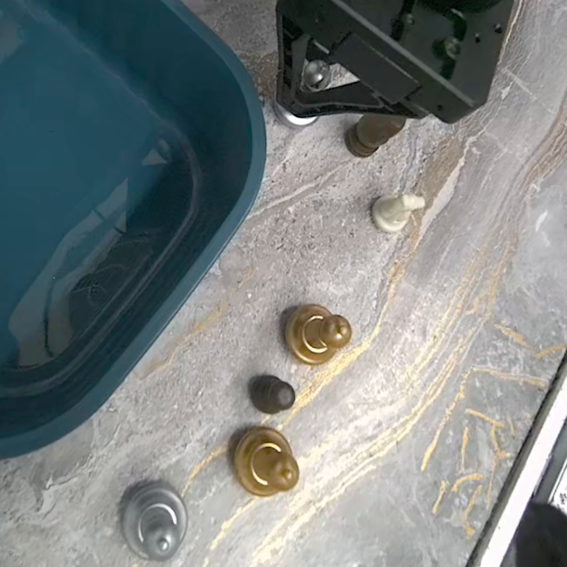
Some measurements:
[request] If you cropped inward from the right edge of this photo, which would be cut off first, the golden metallic pawn located at column 318, row 332 or the grey pawn located at column 150, row 512?
[reply] the golden metallic pawn
[request] If I exchange the positions of the grey pawn located at column 150, row 512 and the golden metallic pawn located at column 318, row 332, which way does the golden metallic pawn located at column 318, row 332 travel in this photo, right or left?
[reply] left
